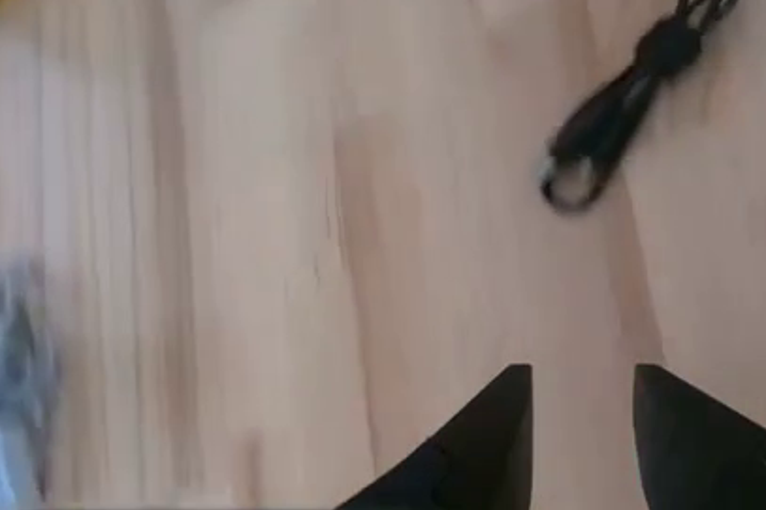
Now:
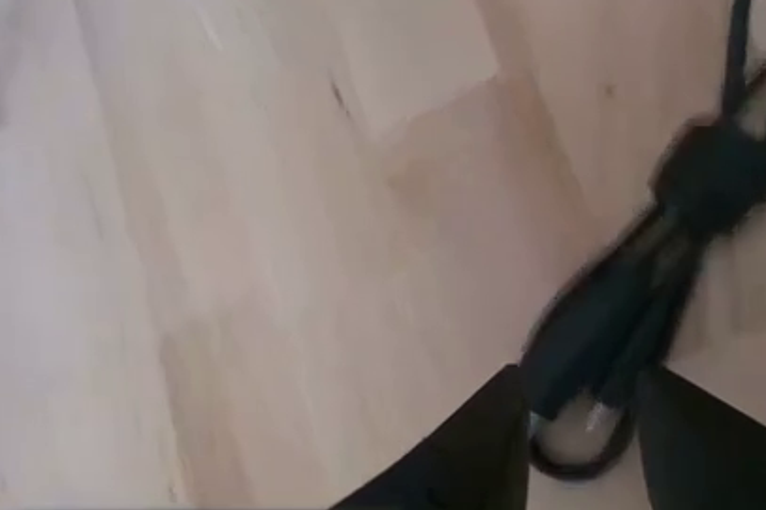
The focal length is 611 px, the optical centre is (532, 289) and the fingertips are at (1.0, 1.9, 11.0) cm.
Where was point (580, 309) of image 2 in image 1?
[586, 115]
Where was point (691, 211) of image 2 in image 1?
[651, 66]
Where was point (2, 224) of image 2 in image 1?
[241, 57]
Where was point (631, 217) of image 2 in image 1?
[621, 68]
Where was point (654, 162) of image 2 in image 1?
[637, 39]
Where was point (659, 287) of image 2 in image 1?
[628, 109]
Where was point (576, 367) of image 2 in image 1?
[579, 144]
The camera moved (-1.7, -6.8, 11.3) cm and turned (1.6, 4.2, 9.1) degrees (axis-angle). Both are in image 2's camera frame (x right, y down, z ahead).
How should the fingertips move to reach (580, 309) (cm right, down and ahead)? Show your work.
Match in image 1: (586, 115)
Lens distortion: small
Without the rotation = (586, 115) rotated by (-1.6, -4.2, -9.1) degrees = (514, 131)
Disparity in y = 131 − 309 = -178 px
Pixels from centre = 131 − 289 = -158 px
Depth = (focal length × move down − pixels from centre × move ahead) ÷ disparity = (611 × (-6.8) − (-158) × 11.3) ÷ (-178) = (-4154.8 − (-1785.4)) ÷ (-178) = -2369.4 ÷ (-178) = 13.3 cm
Right of the camera = (x − centre x) × depth ÷ focal length = (580 − 532) × 13.3 ÷ 611 = 1.0 cm
Down from the camera = (y − centre y) × depth ÷ focal length = (309 − 289) × 13.3 ÷ 611 = 0.4 cm
Offset = (right, down, depth) − fingertips = (1.0, 0.4, 13.3) − (1.0, 1.9, 11.0) = (0.0, -1.5, 2.3) cm
If I closed now, would that point be between the fingertips? no
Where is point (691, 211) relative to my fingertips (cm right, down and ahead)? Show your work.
Match in image 1: (651, 66)
Lens distortion: small
Without the rotation = (651, 66) rotated by (-1.6, -4.2, -9.1) degrees = (570, 75)
Disparity in y = 75 − 211 = -136 px
Pixels from centre = 75 − 289 = -214 px
Depth = (focal length × move down − pixels from centre × move ahead) ÷ disparity = (611 × (-6.8) − (-214) × 11.3) ÷ (-136) = (-4154.8 − (-2418.2)) ÷ (-136) = -1736.6 ÷ (-136) = 12.8 cm
Right of the camera = (x − centre x) × depth ÷ focal length = (691 − 532) × 12.8 ÷ 611 = 3.3 cm
Down from the camera = (y − centre y) × depth ÷ focal length = (211 − 289) × 12.8 ÷ 611 = -1.6 cm
Offset = (right, down, depth) − fingertips = (3.3, -1.6, 12.8) − (1.0, 1.9, 11.0) = (2.3, -3.5, 1.8) cm
If I closed now, would that point be between the fingertips? no
